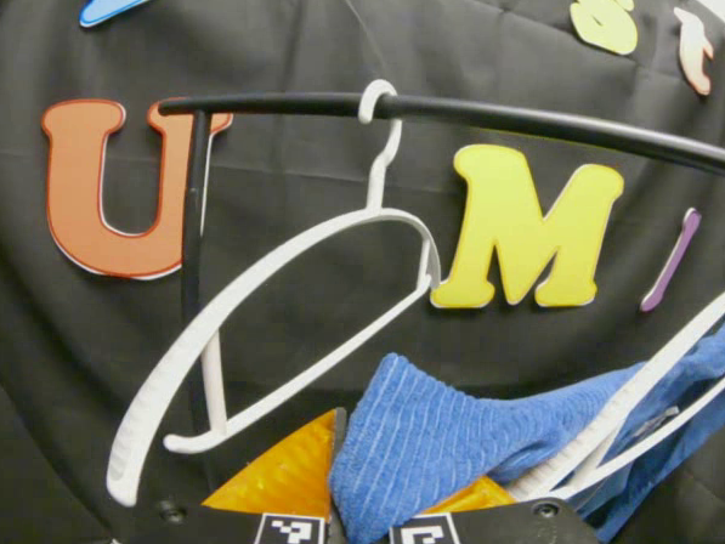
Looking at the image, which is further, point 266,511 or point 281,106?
point 281,106

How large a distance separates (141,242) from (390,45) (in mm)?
463

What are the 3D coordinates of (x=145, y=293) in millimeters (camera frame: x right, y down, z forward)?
(-306, 39, 487)

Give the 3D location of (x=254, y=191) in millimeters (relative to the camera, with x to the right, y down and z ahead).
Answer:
(-141, -117, 479)

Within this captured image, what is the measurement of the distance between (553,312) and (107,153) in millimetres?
764

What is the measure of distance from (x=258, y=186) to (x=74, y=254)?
0.300 m

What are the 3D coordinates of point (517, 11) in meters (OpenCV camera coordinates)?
(0.261, -0.483, 0.465)

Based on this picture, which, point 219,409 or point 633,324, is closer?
point 219,409

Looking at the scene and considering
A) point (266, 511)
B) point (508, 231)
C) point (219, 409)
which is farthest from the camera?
point (508, 231)

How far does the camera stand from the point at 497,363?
64.5 centimetres

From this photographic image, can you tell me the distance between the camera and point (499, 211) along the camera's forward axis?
53.0cm

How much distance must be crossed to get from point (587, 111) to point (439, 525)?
27.63 inches

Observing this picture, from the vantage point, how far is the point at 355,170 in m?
0.490

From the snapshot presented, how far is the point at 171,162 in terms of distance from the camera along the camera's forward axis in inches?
17.41

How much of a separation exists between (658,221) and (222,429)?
2.575 ft

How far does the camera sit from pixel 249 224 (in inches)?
19.32

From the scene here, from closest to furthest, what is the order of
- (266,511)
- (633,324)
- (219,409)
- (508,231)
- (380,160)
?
1. (266,511)
2. (219,409)
3. (380,160)
4. (508,231)
5. (633,324)

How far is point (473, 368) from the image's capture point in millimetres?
640

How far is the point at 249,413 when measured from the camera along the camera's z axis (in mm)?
148

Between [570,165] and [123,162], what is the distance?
679 millimetres

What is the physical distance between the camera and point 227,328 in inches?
20.36

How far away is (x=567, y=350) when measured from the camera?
656 mm

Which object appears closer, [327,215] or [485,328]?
[327,215]
